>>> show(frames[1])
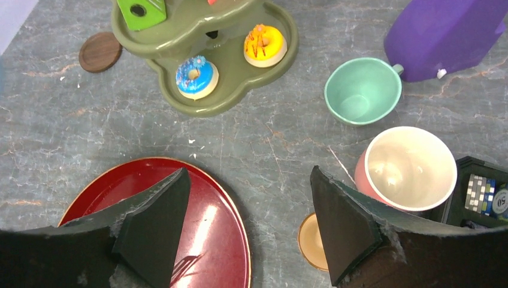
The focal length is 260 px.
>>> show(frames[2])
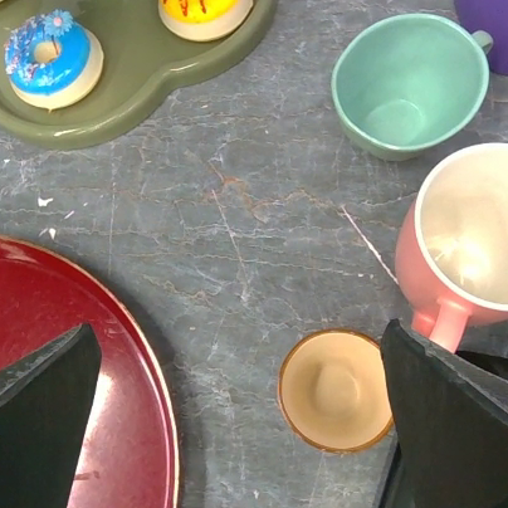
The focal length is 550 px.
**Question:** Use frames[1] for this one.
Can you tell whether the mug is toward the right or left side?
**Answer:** right

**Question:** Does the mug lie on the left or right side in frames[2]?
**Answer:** right

